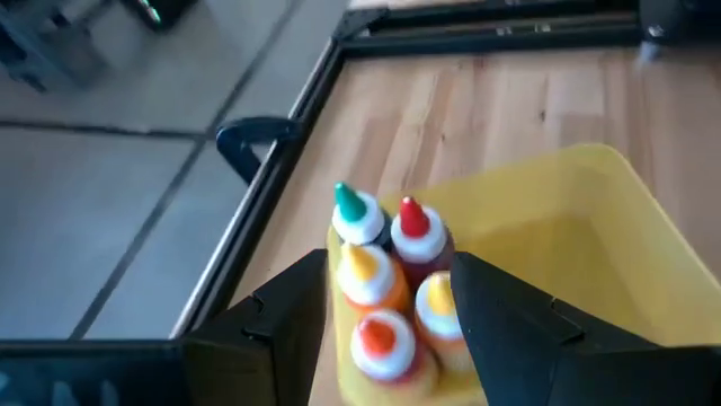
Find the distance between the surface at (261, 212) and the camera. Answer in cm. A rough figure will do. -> roughly 35 centimetres
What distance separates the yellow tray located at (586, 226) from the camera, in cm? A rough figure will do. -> roughly 26 centimetres
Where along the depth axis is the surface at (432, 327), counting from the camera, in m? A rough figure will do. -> roughly 0.17 metres
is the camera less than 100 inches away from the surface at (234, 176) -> yes
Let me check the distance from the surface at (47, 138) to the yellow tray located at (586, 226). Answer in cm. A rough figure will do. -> roughly 326 centimetres
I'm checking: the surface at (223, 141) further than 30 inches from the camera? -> no
